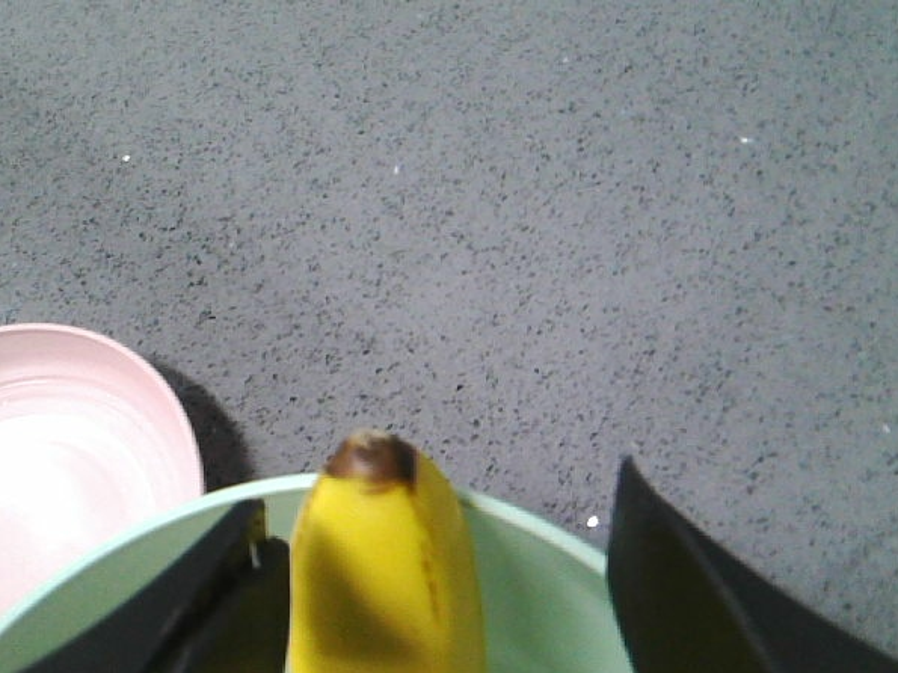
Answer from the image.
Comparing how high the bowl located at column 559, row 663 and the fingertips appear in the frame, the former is lower.
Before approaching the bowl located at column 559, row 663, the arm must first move 0.028 m to the right and 0.065 m down.
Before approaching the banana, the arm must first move 0.010 m to the left and 0.027 m down.
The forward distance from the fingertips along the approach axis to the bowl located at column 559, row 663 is 0.045 m.
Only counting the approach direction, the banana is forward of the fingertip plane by 0.008 m.
